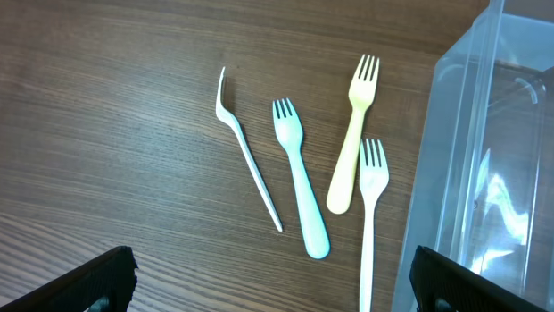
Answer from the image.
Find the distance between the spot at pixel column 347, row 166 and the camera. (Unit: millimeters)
Around 275 millimeters.

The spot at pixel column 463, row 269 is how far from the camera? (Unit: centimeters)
Around 7.5 centimeters.

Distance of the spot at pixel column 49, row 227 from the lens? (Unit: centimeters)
Around 27.3 centimeters.

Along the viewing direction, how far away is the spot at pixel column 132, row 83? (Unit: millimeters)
Around 299 millimeters.

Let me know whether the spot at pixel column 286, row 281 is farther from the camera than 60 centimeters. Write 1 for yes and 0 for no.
0

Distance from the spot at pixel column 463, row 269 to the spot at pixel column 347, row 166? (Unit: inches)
Around 8.0 inches.

